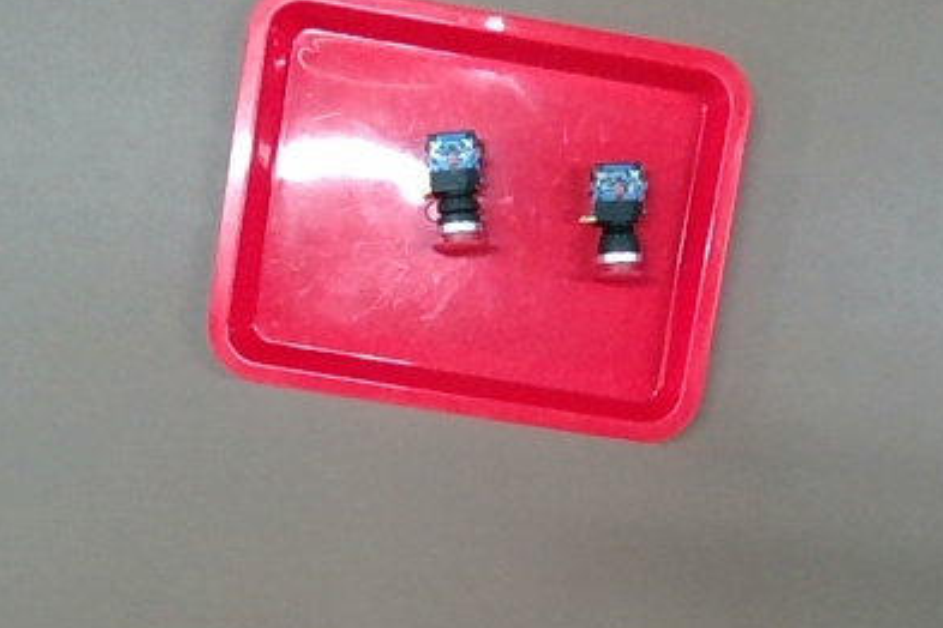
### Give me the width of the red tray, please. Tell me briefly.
0.330m wide.

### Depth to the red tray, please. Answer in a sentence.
The depth is 0.642m.

